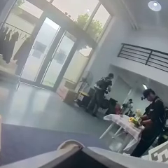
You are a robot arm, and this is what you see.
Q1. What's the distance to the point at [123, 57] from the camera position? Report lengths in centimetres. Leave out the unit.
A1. 518.9

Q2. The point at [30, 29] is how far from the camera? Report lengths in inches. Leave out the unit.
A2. 116.1

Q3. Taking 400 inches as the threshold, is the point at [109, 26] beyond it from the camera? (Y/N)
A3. N

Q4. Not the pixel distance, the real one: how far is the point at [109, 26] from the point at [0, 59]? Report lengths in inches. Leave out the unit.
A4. 180.6

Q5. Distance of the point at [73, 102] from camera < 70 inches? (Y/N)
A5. N

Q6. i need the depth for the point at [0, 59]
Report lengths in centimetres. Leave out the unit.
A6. 260.4

